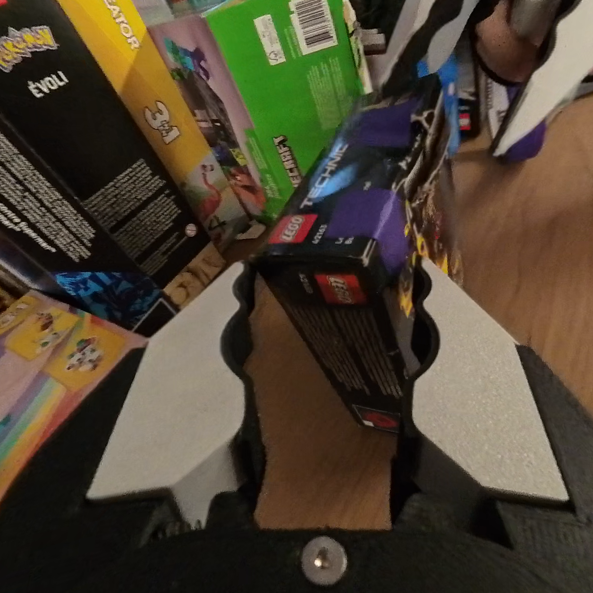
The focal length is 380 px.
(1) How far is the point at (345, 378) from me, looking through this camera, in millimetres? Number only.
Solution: 170
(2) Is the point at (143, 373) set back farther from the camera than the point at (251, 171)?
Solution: No
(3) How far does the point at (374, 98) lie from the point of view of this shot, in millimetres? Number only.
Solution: 171
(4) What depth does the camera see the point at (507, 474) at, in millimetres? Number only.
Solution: 61
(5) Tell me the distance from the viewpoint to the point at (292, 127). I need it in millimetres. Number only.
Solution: 306
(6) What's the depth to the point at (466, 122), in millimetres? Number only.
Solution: 386
